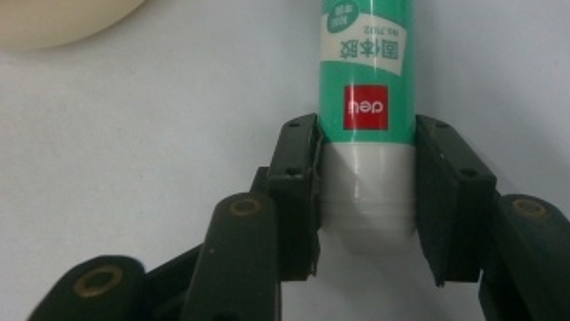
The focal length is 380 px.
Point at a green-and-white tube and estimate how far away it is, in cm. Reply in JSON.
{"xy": [366, 66], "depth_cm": 9.0}
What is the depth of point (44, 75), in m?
0.118
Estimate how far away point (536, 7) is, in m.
0.123
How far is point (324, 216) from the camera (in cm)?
9.0
